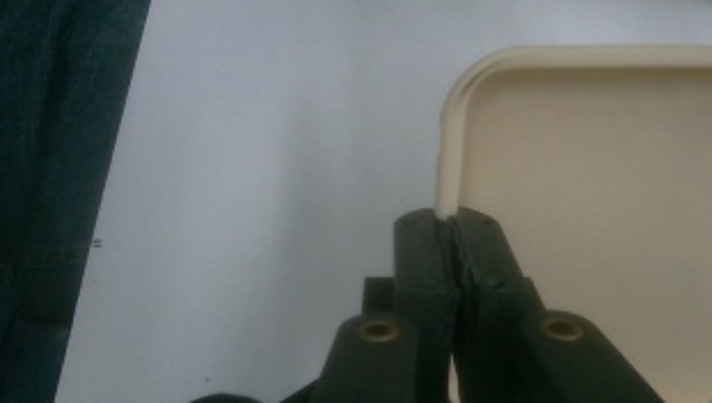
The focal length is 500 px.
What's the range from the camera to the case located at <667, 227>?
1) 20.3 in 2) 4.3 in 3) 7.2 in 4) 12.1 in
2)
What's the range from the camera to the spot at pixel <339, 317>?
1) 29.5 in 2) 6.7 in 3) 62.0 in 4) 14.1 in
2)
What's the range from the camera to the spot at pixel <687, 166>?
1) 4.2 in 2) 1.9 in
1)
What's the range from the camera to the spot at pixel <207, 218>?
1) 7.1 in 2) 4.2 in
1)
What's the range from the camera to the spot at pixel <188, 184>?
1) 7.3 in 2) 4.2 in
1)
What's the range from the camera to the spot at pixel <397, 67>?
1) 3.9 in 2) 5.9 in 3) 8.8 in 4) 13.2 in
3)
